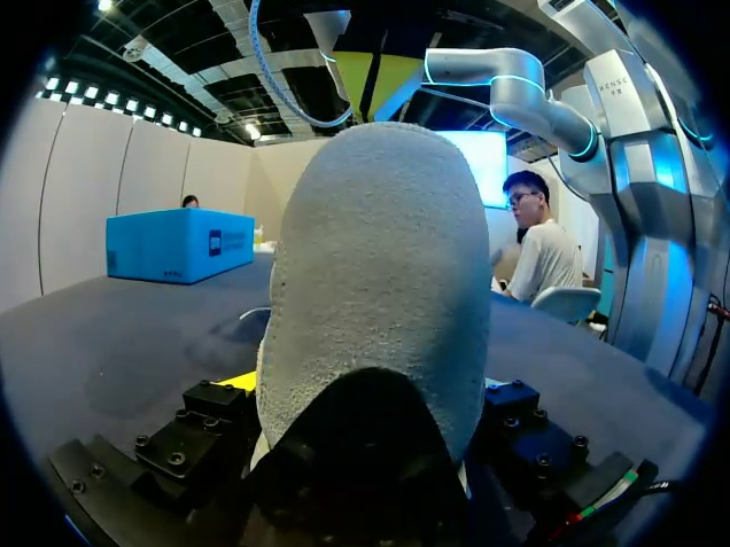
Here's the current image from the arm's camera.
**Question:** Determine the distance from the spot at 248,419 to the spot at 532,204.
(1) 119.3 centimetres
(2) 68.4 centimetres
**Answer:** 1

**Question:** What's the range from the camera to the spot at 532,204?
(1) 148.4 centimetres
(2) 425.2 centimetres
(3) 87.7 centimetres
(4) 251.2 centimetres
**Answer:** 3

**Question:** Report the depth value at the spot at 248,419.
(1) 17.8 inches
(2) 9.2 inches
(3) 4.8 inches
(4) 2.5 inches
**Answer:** 4

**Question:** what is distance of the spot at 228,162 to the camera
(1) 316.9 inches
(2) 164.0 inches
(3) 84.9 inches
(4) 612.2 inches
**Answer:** 3

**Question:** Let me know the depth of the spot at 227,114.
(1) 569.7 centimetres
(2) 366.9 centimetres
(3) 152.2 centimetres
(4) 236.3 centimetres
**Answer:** 2

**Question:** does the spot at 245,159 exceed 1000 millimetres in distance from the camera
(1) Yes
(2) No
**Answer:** 1

